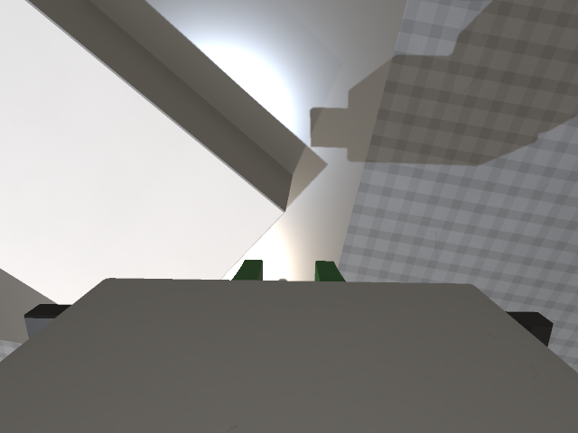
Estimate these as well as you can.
Prompt: Compute the depth of the box at pixel 116,161 in camera coordinates. Measure in inches.
Response: I'd estimate 7.2 in.

Prompt: Less than 5 in between the lens and the spot at pixel 416,172? (Y/N)
Response: N

Prompt: Compare the spot at pixel 339,152 with the spot at pixel 334,23: which one is closer to the camera?
Response: It's the spot at pixel 334,23.

